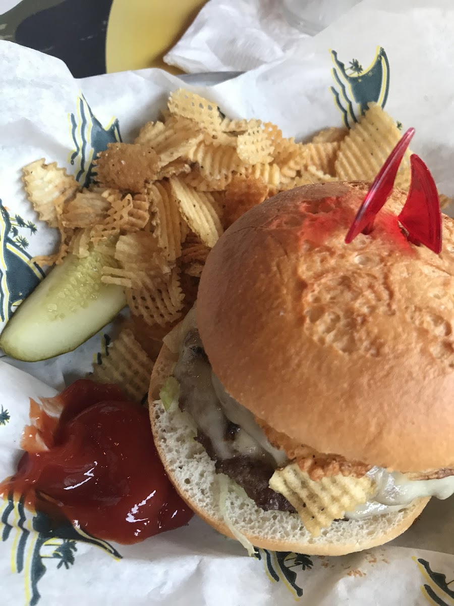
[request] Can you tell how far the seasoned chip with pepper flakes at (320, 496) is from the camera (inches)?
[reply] Around 11.3 inches.
